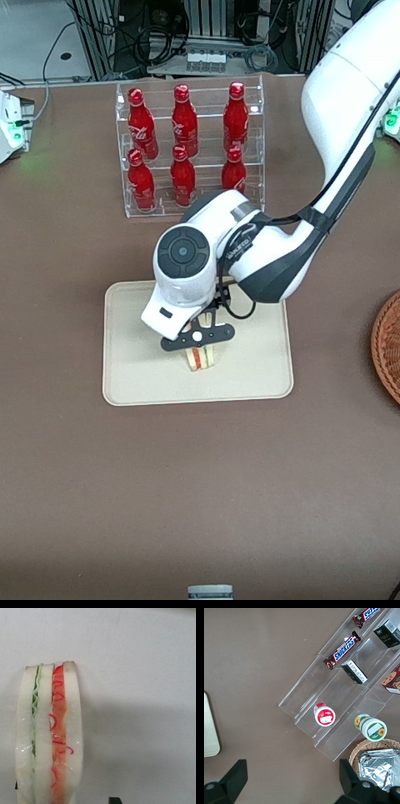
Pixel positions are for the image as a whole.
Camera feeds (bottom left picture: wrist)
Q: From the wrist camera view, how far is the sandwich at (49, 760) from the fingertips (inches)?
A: Measured at the fingertips, my distance to the sandwich at (49, 760) is 1.3 inches.
